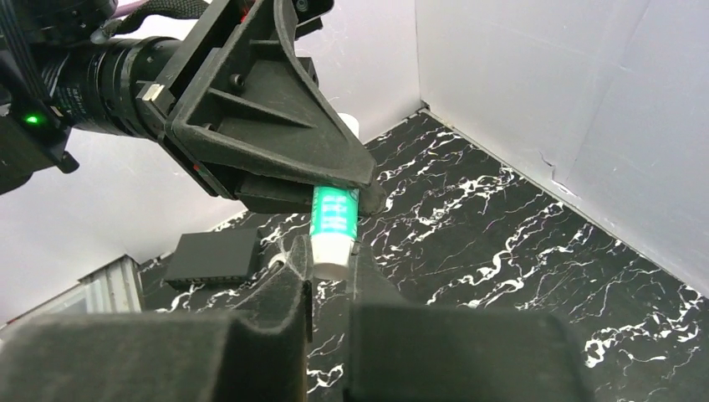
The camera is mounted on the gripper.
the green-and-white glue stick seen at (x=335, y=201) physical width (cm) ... 1.8
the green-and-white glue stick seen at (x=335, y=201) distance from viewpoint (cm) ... 14.6
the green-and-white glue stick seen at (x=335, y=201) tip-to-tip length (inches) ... 1.5
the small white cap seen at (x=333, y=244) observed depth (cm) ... 13.2
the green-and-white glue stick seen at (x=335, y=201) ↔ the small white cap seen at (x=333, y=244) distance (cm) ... 2.1
